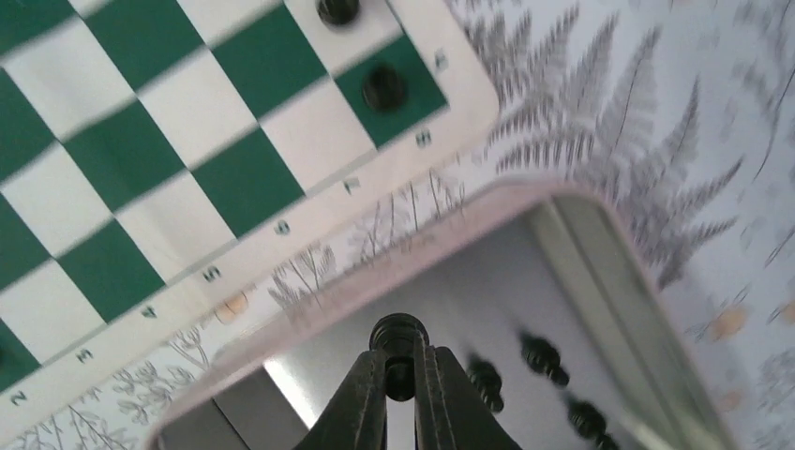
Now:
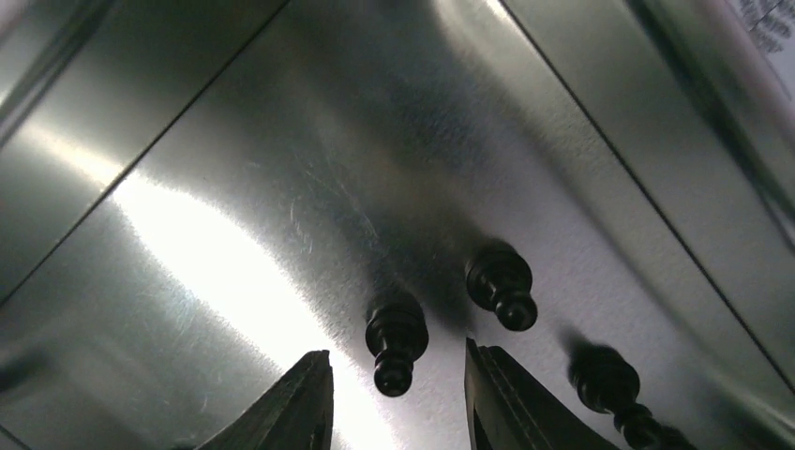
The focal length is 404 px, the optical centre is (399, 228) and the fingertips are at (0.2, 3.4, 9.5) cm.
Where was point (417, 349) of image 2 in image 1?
[496, 387]
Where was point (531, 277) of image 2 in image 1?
[559, 357]
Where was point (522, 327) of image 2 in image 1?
[562, 384]
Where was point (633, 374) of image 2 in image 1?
[604, 418]
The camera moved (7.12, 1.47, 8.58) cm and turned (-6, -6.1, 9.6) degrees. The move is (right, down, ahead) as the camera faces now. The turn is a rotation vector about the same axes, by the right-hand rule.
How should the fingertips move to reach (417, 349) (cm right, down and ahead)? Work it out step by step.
In image 1: (496, 387)
Lens distortion: small
Without the rotation = (496, 387) rotated by (6, 6.1, -9.6) degrees = (561, 323)
Disparity in x = 561 − 417 = 144 px
Pixels from centre = 561 − 399 = 162 px
Depth = (focal length × move right − pixels from centre × move ahead) / disparity = (404 × 7.12 − 162 × 8.58) / 144 = (2876.48 − 1389.96) / 144 = 1486.52 / 144 = 10.3 cm
Right of the camera = (x − centre x) × depth / focal length = (417 − 399) × 10.3 / 404 = 0.5 cm
Down from the camera = (y − centre y) × depth / focal length = (349 − 228) × 10.3 / 404 = 3.1 cm
From the fingertips = (right, down, depth) − fingertips = (0.5, 3.1, 10.3) − (0.2, 3.4, 9.5) = (0.3, -0.3, 0.8) cm
If I closed now, would that point be between the fingertips? maybe
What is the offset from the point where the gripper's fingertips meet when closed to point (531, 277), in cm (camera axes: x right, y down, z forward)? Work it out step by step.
In image 1: (559, 357)
Lens distortion: small
Without the rotation = (559, 357) rotated by (6, 6.1, -9.6) degrees = (623, 285)
Disparity in x = 623 − 531 = 92 px
Pixels from centre = 623 − 399 = 224 px
Depth = (focal length × move right − pixels from centre × move ahead) / disparity = (404 × 7.12 − 224 × 8.58) / 92 = (2876.48 − 1921.92) / 92 = 954.56 / 92 = 10.4 cm
Right of the camera = (x − centre x) × depth / focal length = (531 − 399) × 10.4 / 404 = 3.4 cm
Down from the camera = (y − centre y) × depth / focal length = (277 − 228) × 10.4 / 404 = 1.3 cm
From the fingertips = (right, down, depth) − fingertips = (3.4, 1.3, 10.4) − (0.2, 3.4, 9.5) = (3.2, -2.1, 0.9) cm
If I closed now, would that point be between the fingertips? no
